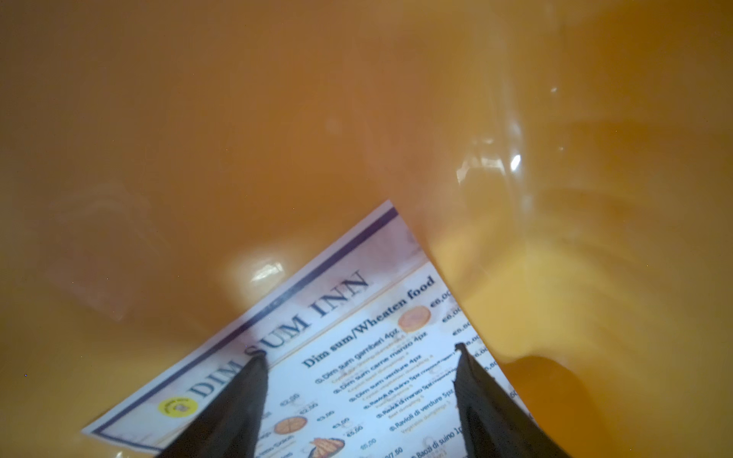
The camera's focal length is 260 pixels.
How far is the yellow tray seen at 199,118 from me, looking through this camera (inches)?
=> I'd say 2.3in.
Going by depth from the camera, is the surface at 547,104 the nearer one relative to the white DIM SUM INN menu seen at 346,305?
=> yep
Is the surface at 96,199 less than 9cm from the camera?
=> yep
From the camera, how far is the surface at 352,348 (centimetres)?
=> I'd say 10.7cm.
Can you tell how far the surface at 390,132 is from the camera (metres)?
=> I'd say 0.067m.
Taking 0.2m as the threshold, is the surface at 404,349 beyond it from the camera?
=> nope
